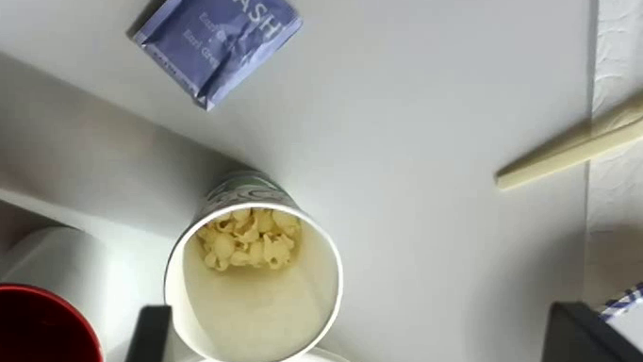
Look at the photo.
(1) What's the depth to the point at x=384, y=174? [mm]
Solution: Close to 445 mm.
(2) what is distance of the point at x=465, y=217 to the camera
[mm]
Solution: Estimated at 460 mm.
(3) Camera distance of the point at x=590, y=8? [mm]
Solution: 434 mm, roughly.
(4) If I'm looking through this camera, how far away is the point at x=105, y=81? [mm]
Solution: I'd say 407 mm.
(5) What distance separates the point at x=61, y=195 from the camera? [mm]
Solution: 422 mm from the camera.
